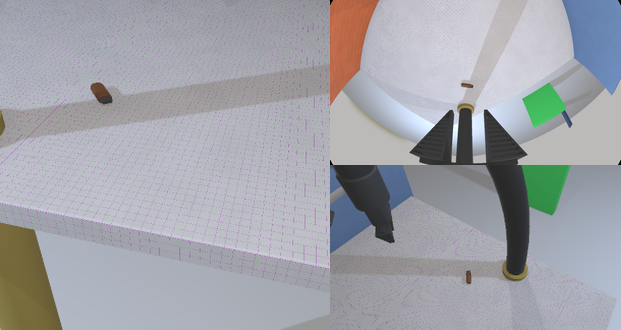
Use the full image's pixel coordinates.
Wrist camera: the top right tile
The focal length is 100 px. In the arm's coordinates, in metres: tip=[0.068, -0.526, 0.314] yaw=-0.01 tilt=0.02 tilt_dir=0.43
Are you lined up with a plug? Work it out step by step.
Plug: pixel (467, 85)
Where the gripper would land: (470, 44)
Error right in the picture ≈ -0.021 m
Error up in the picture ≈ -0.170 m
Picture right, in the arm's axes = (cos(yaw), sin(yaw)) = (cos(-0.01), sin(-0.01)) = (1.000, -0.010)
Picture up, in the arm's axes = (-sin(yaw), cos(yaw)) = (0.010, 1.000)
Move = error right * picture right + error up * picture up = -0.021 * (1.000, -0.010) + (-0.170) * (0.010, 1.000) = (-0.023, -0.170) m
Goal = tip + move = (0.068, -0.526) + (-0.023, -0.170) = (0.045, -0.696) m
Distance to move = sqrt((-0.023)^2 + (-0.170)^2) = 0.172 m
Lined up (within 0.02 m)? 0.172 >= 0.02, so no
